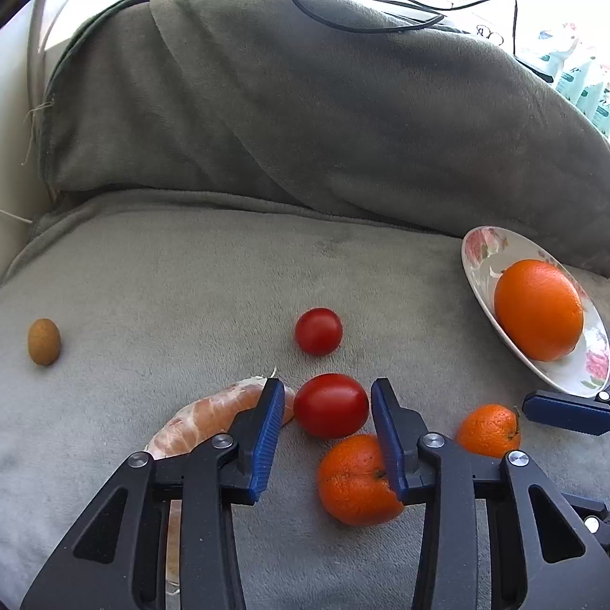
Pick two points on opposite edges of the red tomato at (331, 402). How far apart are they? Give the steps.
Real size: about 2.8 cm
Edge pixels: (331, 373), (331, 438)
Size in pixels = 438 - 373 = 65 px
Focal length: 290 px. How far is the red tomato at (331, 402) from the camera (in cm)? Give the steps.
Distance = focal length * real size / size in pixels = 290 * 2.8 / 65 = 12.5 cm
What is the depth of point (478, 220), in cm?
25.5
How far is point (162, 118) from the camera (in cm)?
15.7
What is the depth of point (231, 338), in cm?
15.1
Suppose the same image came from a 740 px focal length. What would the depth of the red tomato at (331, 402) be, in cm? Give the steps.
Distance = focal length * real size / size in pixels = 740 * 2.8 / 65 = 31.9 cm
